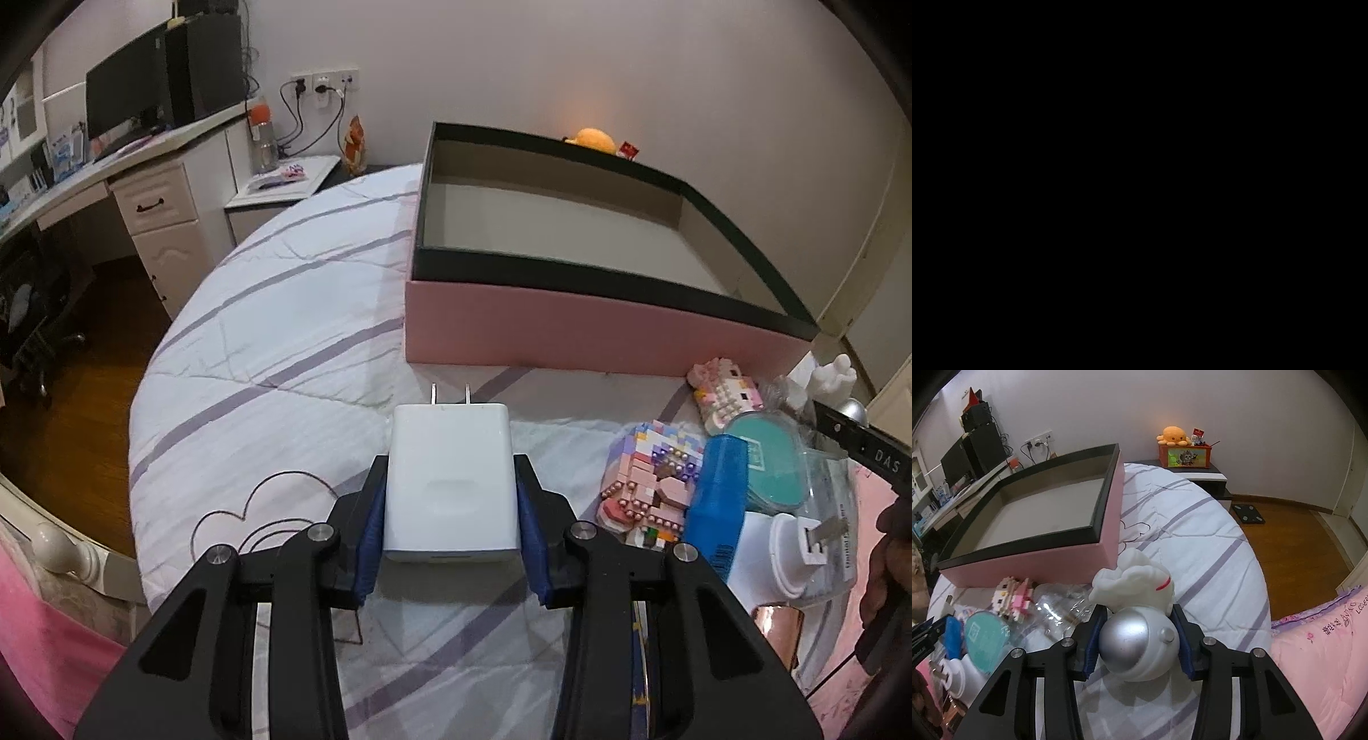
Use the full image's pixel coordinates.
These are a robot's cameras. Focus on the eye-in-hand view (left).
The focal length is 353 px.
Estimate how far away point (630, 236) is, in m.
0.269
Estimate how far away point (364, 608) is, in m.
0.094
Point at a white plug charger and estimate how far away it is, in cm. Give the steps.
Pixel: (451, 484)
Endpoints: (388, 473), (513, 469)
Size in the image = sqrt((513 - 388)^2 + (473 - 469)^2) = 125 px
Real size ≈ 3.8 cm
Depth = focal length * real size / size in the image = 353 * 3.8 / 125 = 10.7 cm
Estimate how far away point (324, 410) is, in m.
0.137
